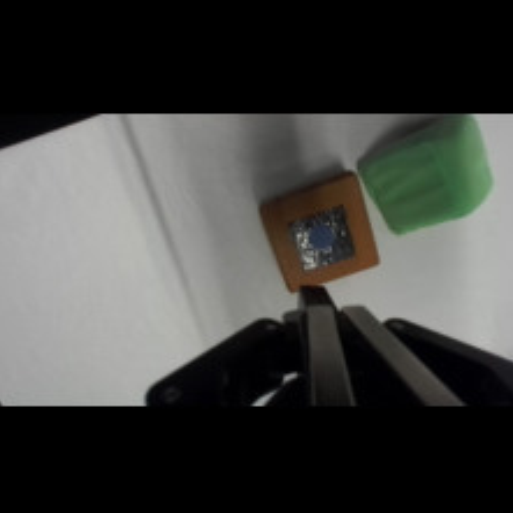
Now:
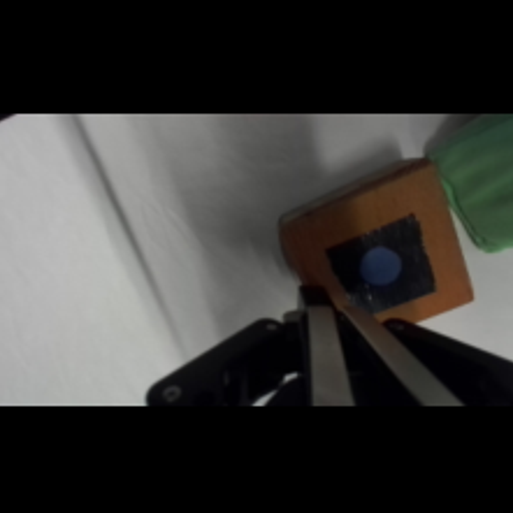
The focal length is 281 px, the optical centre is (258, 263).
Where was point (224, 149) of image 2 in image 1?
[225, 152]
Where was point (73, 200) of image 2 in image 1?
[117, 178]
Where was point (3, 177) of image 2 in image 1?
[68, 158]
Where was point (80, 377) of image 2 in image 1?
[109, 308]
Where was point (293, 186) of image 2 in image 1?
[271, 181]
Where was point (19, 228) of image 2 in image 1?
[76, 195]
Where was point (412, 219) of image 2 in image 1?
[341, 208]
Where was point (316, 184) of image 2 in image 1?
[287, 181]
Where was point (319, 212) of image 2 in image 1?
[283, 199]
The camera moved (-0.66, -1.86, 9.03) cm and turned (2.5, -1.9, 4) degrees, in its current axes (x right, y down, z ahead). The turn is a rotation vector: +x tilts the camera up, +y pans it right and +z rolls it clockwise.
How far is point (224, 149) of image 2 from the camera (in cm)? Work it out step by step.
Match in image 1: (225, 152)
Lens distortion: small
With the camera's turn undone = (225, 152) rotated by (-2.5, 1.9, -4) degrees = (228, 168)
Shift in y = 168 - 149 = 19 px
Pixels from centre = 168 - 263 = -95 px
Depth = (focal length * move down - pixels from centre * move ahead) / shift = (281 * (-1.86) - (-95) * 9.03) / 19 = (-522.66 - (-857.85)) / 19 = 335.19 / 19 = 17.6 cm
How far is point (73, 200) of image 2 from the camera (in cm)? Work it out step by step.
Match in image 1: (117, 178)
Lens distortion: small
With the camera's turn undone = (117, 178) rotated by (-2.5, 1.9, -4) degrees = (125, 202)
Shift in x = 125 - 73 = 52 px
Pixels from centre = 125 - 258 = -133 px
Depth = (focal length * move right - pixels from centre * move ahead) / shift = (281 * (-0.66) - (-133) * 9.03) / 52 = (-185.46 - (-1200.99)) / 52 = 1015.53 / 52 = 19.5 cm
